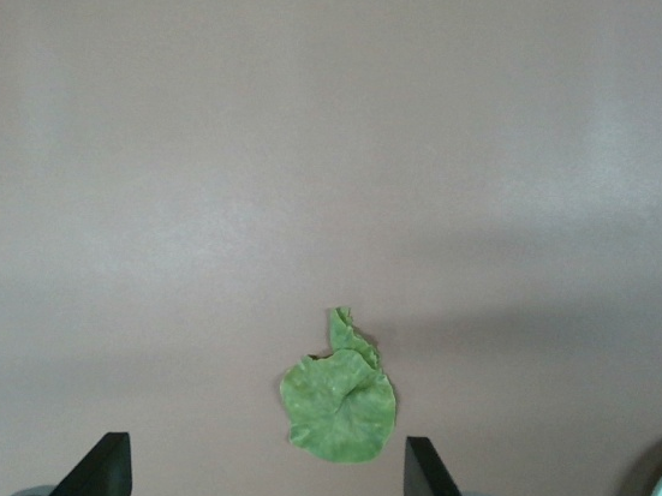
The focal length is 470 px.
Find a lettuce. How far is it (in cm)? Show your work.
Location: (341, 400)
Edges: (306, 449), (377, 350)
Span in the image = sqrt((377 - 306)^2 + (449 - 350)^2) = 122 px
Actual span: about 11.7 cm
Distance = focal length * actual span / span in the image = 470 * 11.7 / 122 = 45.1 cm
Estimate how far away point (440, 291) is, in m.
0.414
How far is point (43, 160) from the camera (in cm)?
44.2
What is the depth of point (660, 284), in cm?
39.3
